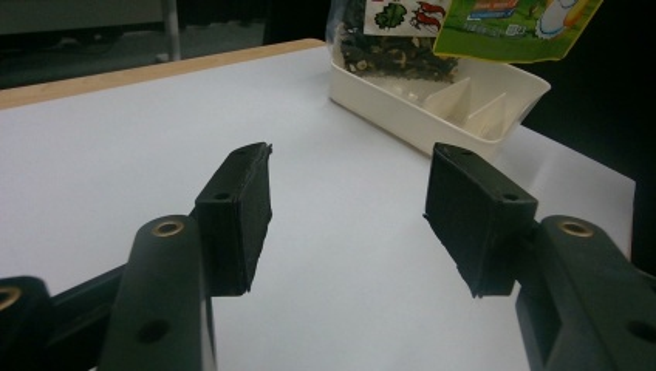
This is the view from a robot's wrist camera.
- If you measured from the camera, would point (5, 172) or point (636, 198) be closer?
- Point (5, 172)
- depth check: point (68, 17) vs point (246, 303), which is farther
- Point (68, 17)
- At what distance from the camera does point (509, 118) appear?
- 418 millimetres
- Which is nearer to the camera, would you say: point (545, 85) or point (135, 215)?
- Point (135, 215)
